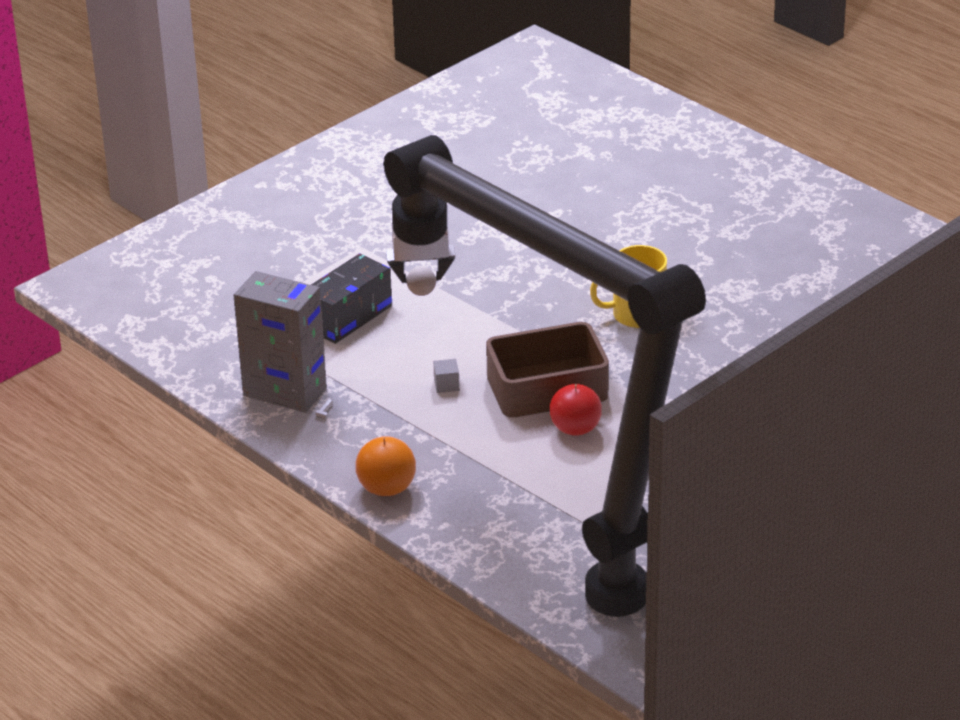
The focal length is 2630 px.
**what is distance between the box @ (353, 296) and the ball @ (421, 281)
[a] 18 cm
[b] 36 cm
[c] 69 cm
[d] 9 cm**
[b]

**what is distance between the cube @ (446, 375) and the bin @ (544, 366)
[a] 30 cm
[b] 15 cm**
[b]

**what is distance between the spot at (565, 412) and the spot at (362, 466)
[a] 48 cm
[b] 77 cm
[c] 30 cm**
[c]

**what is distance between the spot at (331, 340) and the spot at (862, 171)
[a] 834 cm
[b] 356 cm
[c] 232 cm
[d] 545 cm**
[c]

**what is distance between the spot at (451, 371) and the spot at (543, 391)
[a] 14 cm
[b] 3 cm
[c] 8 cm
[d] 5 cm**
[a]

**distance camera the cube @ (446, 375)
[a] 210 cm
[b] 370 cm**
[b]

**What's the z-distance of the ball @ (421, 281) from the camera?
[a] 703 cm
[b] 346 cm**
[b]

